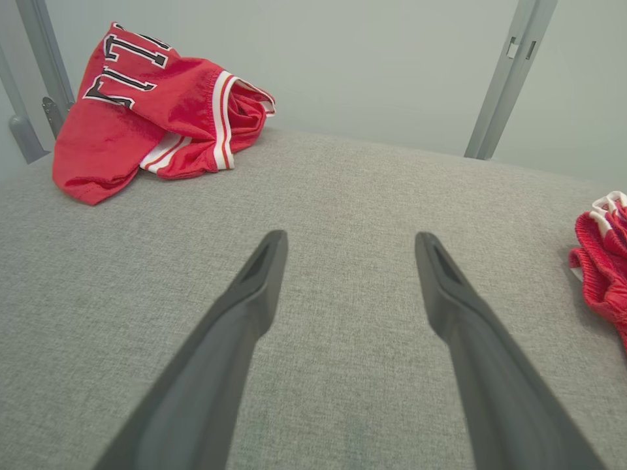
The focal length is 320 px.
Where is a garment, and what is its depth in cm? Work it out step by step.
Pixel: (166, 113)
Edge pixels: (76, 102), (232, 167)
Span in the image = √((232 − 76)² + (167 − 102)²) = 169 px
Real span ≈ 17.0 cm
Depth = focal length × real span / span in the image = 320 × 17.0 / 169 = 32.2 cm
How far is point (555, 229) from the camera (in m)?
0.304
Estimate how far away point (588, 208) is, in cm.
34.9
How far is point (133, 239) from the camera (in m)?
0.236
